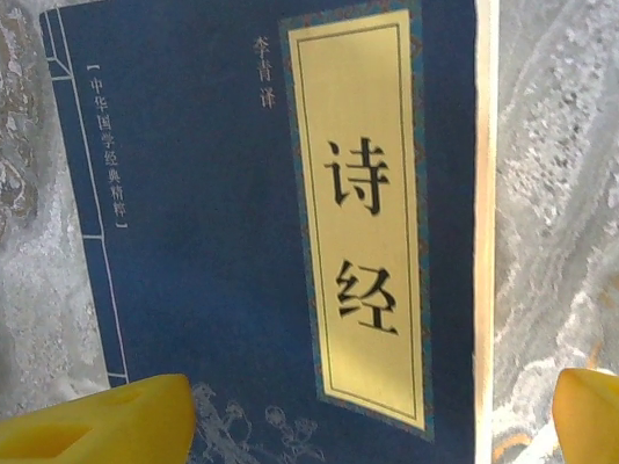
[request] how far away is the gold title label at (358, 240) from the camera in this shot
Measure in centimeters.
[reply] 10.3 cm
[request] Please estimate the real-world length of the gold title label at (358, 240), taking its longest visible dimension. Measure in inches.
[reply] 3.6 in
